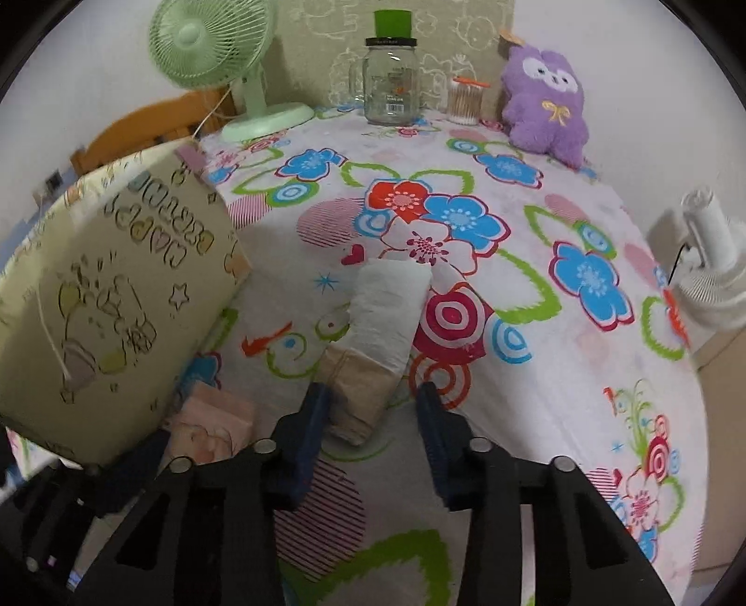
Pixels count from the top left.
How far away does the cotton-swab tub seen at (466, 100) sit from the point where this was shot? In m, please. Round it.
Maybe 0.33 m.
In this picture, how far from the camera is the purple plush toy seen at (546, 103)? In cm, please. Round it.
About 25 cm.
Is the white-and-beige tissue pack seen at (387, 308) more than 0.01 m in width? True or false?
True
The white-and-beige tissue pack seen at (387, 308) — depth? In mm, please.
Its depth is about 139 mm.
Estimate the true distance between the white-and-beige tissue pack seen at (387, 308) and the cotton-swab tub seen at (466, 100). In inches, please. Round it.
Close to 16 in.
